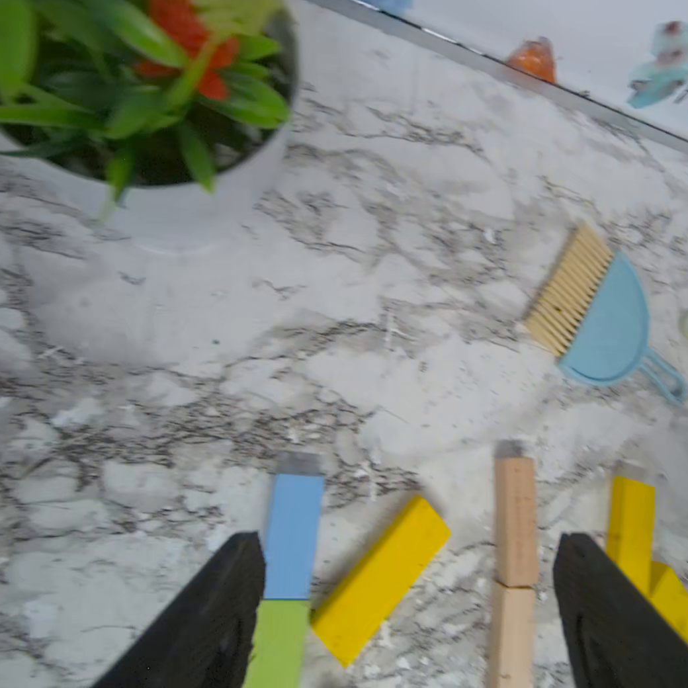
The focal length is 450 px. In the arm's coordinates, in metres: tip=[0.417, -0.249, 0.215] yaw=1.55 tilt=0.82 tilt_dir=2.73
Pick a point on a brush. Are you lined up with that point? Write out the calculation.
Brush: at (608, 325)
Spot straight below the gripper: (285, 477)
Gap right in the image ≈ 0.265 m
Gap up in the image ≈ 0.106 m
Image right, in the arm's axes = (cos(yaw), sin(yaw)) = (cos(1.55), sin(1.55)) = (0.021, 1.000)
Image up, in the arm's axes = (-sin(yaw), cos(yaw)) = (-1.000, 0.021)
Move = gap right * image right + gap up * image up = 0.265 * (0.021, 1.000) + 0.106 * (-1.000, 0.021) = (-0.100, 0.267) m
Target = tip + move = (0.417, -0.249) + (-0.100, 0.267) = (0.317, 0.018) m
Length of the move = sqrt((-0.100)^2 + 0.267^2) = 0.285 m
Lined up (within 0.02 m)? 0.285 >= 0.02, so no
